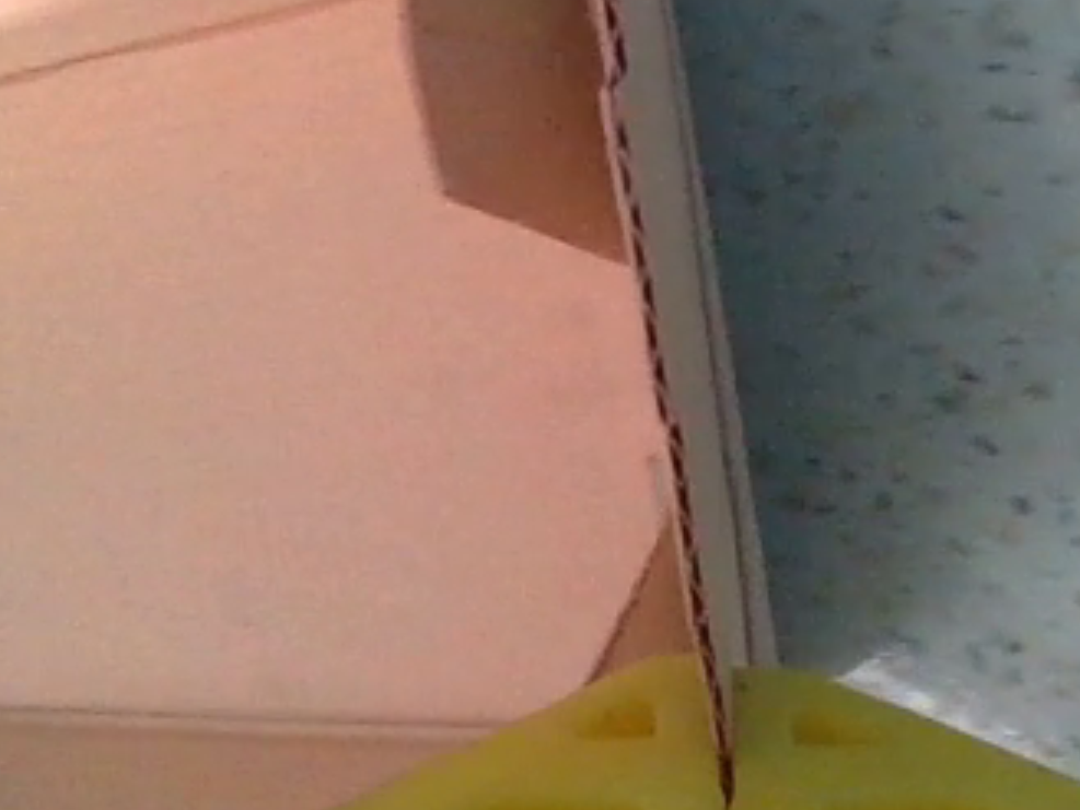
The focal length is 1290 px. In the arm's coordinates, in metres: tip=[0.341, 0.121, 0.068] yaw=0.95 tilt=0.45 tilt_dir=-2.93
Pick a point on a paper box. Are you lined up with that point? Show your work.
Paper box: at (195, 385)
Spot straight below the gripper: (906, 470)
Offset right in the picture ≈ -0.101 m
Offset up in the picture ≈ 0.003 m
Picture right, in the arm's axes = (cos(yaw), sin(yaw)) = (cos(0.95), sin(0.95)) = (0.582, 0.813)
Picture up, in the arm's axes = (-sin(yaw), cos(yaw)) = (-0.813, 0.582)
Move = offset right × picture right + offset up × picture up = -0.101 × (0.582, 0.813) + 0.003 × (-0.813, 0.582) = (-0.061, -0.080) m
Goal = tip + move = (0.341, 0.121) + (-0.061, -0.080) = (0.280, 0.041) m
Distance to move = √((-0.061)² + (-0.080)²) = 0.101 m
Lined up (within 0.02 m)? 0.101 ≥ 0.02, so no
